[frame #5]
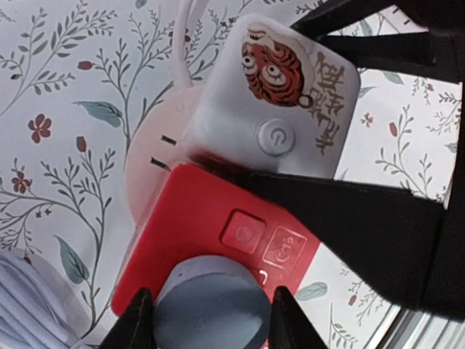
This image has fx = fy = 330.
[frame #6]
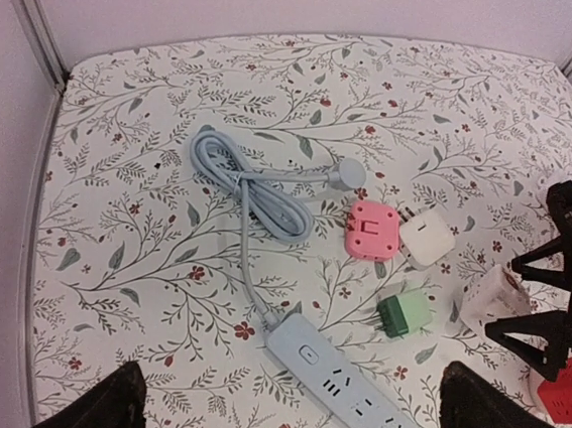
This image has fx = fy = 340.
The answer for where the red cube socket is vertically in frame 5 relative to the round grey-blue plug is up.
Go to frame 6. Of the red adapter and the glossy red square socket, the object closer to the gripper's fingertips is the glossy red square socket.
